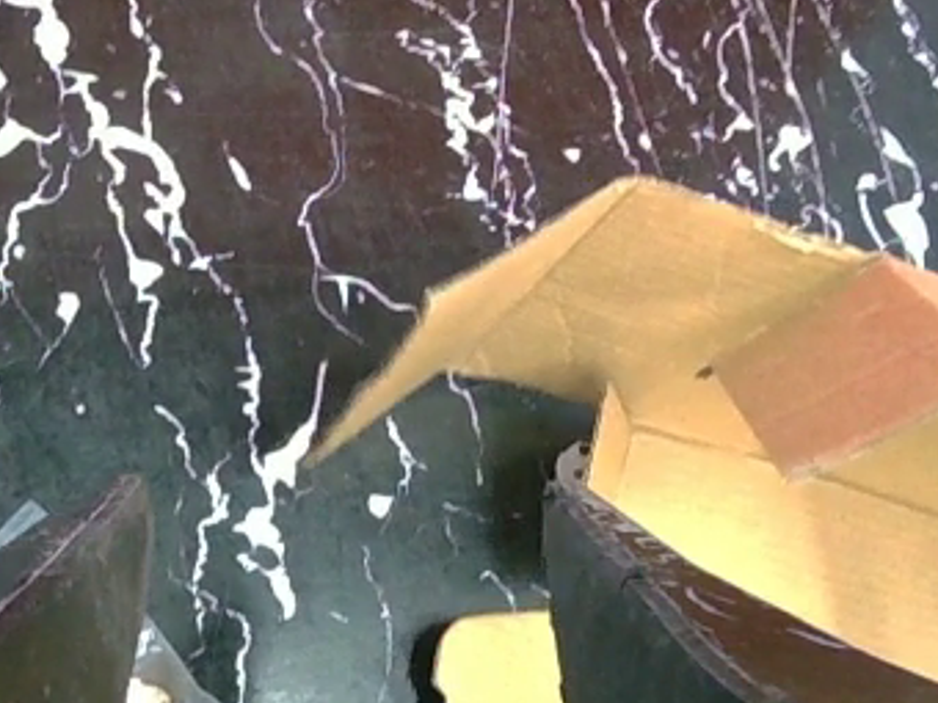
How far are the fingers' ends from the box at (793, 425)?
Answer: ~0.103 m
